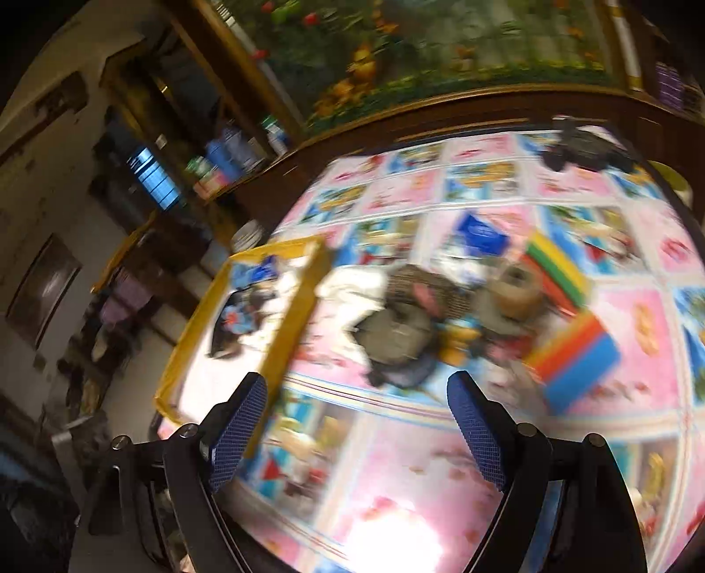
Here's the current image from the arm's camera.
Compute the norm of the vector from the spot at (x=360, y=370) to the spot at (x=422, y=254). Give it in metres. Answer: approx 0.156 m
Compute the norm of the vector from the spot at (x=407, y=212) to the spot at (x=369, y=259). Give it in metres. Answer: approx 0.100 m
Compute the norm of the vector from the spot at (x=511, y=177) to the spot at (x=321, y=160). Give it in metres. Answer: approx 1.320 m
The spot at (x=321, y=160) is how far from the camera? Give it in metres. Answer: It's roughly 1.403 m from the lens.
